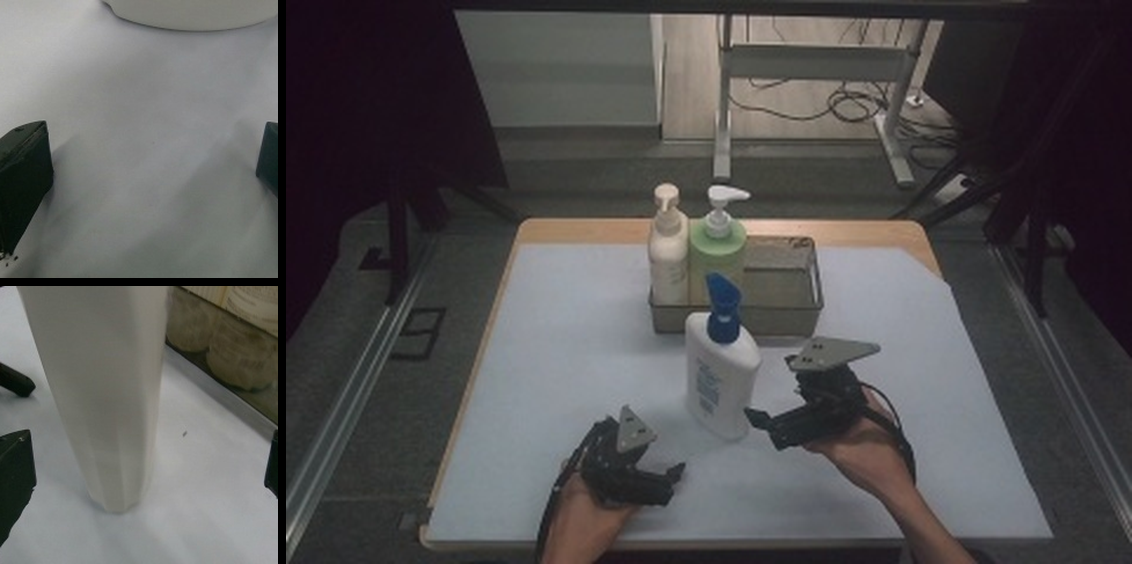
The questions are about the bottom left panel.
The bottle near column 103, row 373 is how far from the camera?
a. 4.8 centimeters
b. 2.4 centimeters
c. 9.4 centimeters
c.
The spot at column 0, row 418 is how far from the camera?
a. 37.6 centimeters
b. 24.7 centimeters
b.
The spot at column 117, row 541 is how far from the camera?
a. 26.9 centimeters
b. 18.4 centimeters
b.
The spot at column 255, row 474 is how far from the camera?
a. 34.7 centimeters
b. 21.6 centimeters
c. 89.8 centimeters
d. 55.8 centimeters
b.
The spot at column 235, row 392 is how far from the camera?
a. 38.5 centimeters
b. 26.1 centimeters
b.
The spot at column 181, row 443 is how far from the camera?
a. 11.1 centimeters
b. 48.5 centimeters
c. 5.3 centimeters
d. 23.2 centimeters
d.
